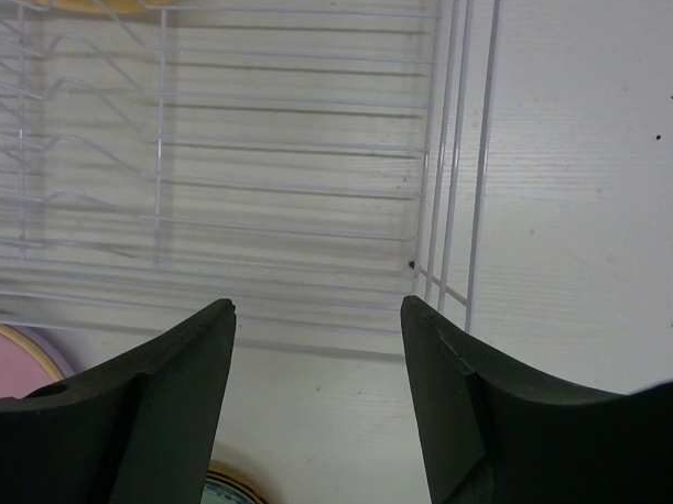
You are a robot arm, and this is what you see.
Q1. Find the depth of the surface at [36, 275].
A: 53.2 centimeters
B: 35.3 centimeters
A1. B

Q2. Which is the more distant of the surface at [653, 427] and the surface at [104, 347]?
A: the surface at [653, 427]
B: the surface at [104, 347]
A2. B

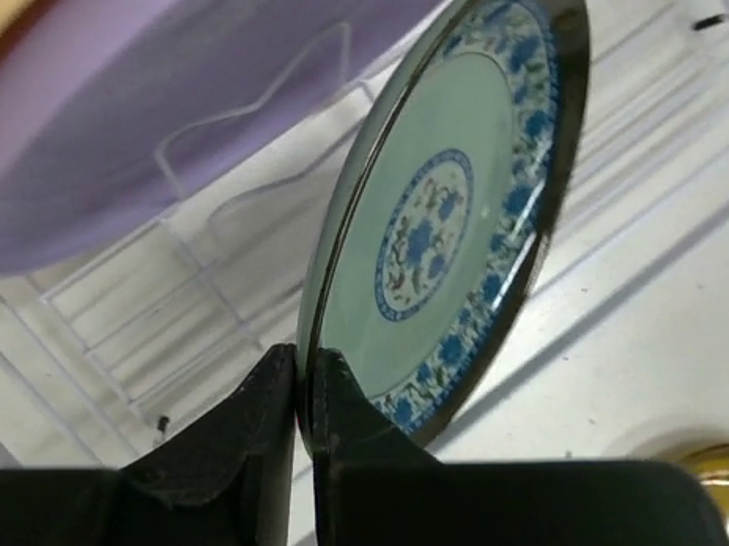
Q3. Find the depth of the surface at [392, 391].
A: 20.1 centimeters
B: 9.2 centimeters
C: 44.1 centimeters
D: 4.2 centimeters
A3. A

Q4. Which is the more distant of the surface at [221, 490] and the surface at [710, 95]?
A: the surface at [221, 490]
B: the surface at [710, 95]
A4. B

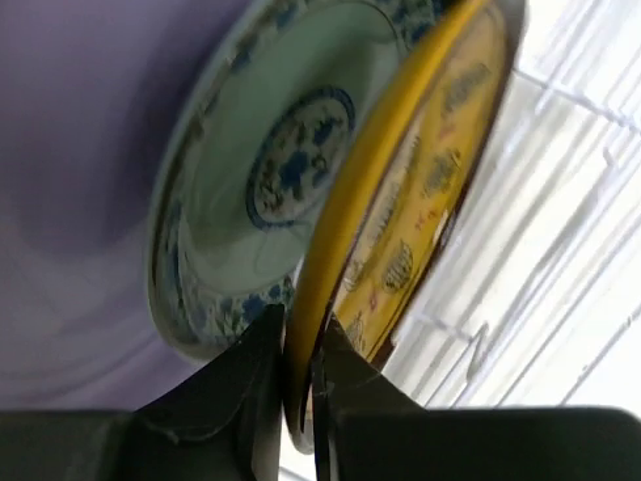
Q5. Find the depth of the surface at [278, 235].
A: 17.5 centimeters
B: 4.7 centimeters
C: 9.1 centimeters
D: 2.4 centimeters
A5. A

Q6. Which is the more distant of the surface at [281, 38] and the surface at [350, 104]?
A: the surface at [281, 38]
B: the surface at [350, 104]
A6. B

